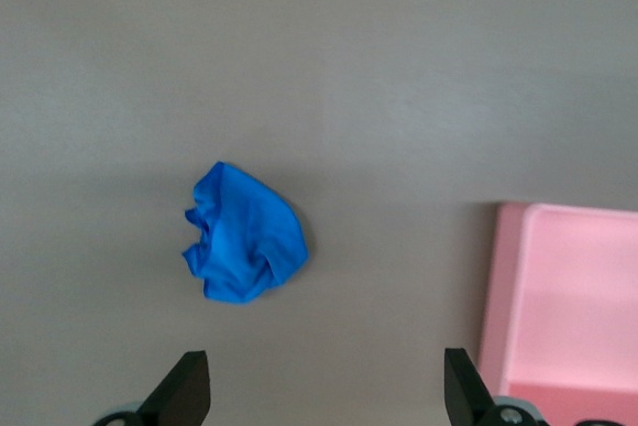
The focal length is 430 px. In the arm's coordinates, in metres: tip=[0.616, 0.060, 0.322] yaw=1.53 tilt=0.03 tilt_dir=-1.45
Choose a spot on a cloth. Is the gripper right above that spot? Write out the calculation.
Cloth: at (250, 249)
Spot straight below the gripper: (350, 221)
Error right in the picture ≈ -0.106 m
Error up in the picture ≈ -0.021 m
Picture right, in the arm's axes = (cos(yaw), sin(yaw)) = (cos(1.53), sin(1.53)) = (0.041, 0.999)
Picture up, in the arm's axes = (-sin(yaw), cos(yaw)) = (-0.999, 0.041)
Move = error right · picture right + error up · picture up = -0.106 · (0.041, 0.999) + (-0.021) · (-0.999, 0.041) = (0.017, -0.107) m
Goal = tip + move = (0.616, 0.060) + (0.017, -0.107) = (0.633, -0.047) m
Distance to move = √(0.017² + (-0.107)²) = 0.108 m
Lined up (within 0.02 m)? 0.108 ≥ 0.02, so no
